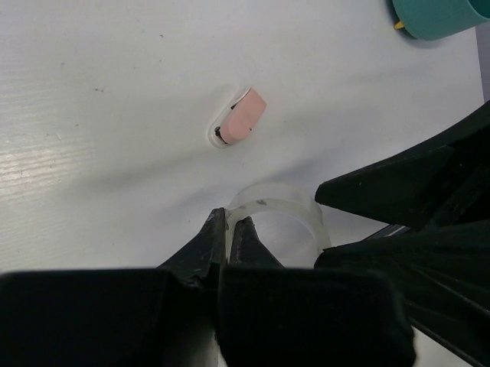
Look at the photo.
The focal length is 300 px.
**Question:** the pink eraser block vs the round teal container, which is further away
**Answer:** The round teal container.

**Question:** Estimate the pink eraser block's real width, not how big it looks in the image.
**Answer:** Approx. 0.024 m.

